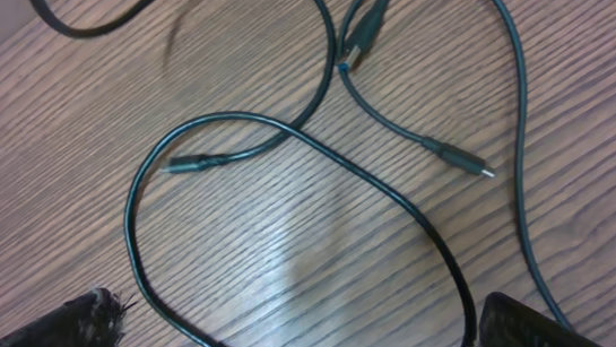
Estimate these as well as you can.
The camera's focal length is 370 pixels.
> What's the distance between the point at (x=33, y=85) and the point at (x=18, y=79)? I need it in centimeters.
Around 1.4 cm.
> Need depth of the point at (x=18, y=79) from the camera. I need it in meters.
Depth: 0.261 m.
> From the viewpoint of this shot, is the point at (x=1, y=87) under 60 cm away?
yes
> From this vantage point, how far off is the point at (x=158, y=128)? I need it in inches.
Its depth is about 9.4 in.
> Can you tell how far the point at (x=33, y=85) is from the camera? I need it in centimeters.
The point at (x=33, y=85) sits about 25.8 cm away.
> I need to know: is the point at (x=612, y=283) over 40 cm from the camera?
no
